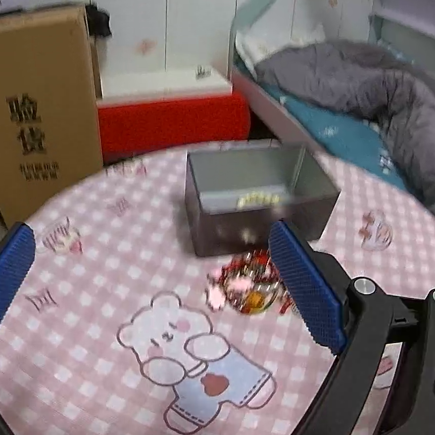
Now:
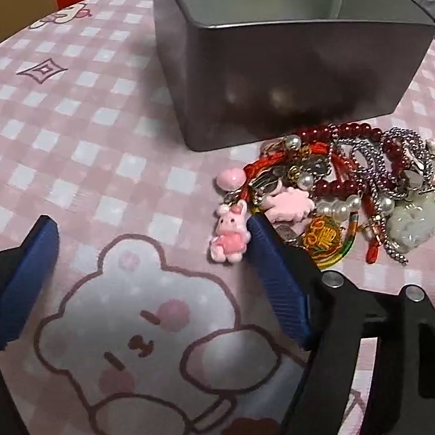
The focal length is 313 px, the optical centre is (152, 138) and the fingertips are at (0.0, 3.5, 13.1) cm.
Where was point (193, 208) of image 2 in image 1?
[196, 283]
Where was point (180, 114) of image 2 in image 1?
[193, 239]
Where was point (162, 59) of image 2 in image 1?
[187, 208]
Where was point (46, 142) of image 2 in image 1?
[124, 247]
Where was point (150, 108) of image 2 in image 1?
[179, 234]
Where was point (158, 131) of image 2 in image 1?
[182, 246]
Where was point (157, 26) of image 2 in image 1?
[186, 187]
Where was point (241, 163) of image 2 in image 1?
[221, 266]
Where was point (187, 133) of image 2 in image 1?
[196, 248]
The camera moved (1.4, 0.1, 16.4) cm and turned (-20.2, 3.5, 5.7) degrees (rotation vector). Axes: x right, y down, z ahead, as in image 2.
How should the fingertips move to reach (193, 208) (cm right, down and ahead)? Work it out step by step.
Match in image 1: (196, 283)
Lens distortion: too large to triangulate
Depth by eye ≈ 12.8 cm
Right of the camera = (x − centre x) × depth / focal length = (193 − 152) × 12.8 / 313 = 1.7 cm
Down from the camera = (y − centre y) × depth / focal length = (208 − 138) × 12.8 / 313 = 2.9 cm
From the fingertips = (right, down, depth) − fingertips = (1.7, 2.9, 12.8) − (0.0, 3.5, 13.1) = (1.7, -0.6, -0.3) cm
Is that point where the fingertips would close? yes
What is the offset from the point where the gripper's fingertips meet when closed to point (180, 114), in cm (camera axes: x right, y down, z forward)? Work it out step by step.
Match in image 1: (193, 239)
Lens distortion: small
Corrected for the turn = (193, 239) rotated by (20.2, -3.5, -5.7) degrees = (176, 122)
Disparity in y = 122 − 114 = 8 px, too small to triangulate
Depth by eye ≈ 15.1 cm
Right of the camera = (x − centre x) × depth / focal length = (180 − 152) × 15.1 / 313 = 1.4 cm
Down from the camera = (y − centre y) × depth / focal length = (114 − 138) × 15.1 / 313 = -1.2 cm
From the fingertips = (right, down, depth) − fingertips = (1.4, -1.2, 15.1) − (0.0, 3.5, 13.1) = (1.4, -4.7, 2.0) cm
Is that point where the fingertips would close? no
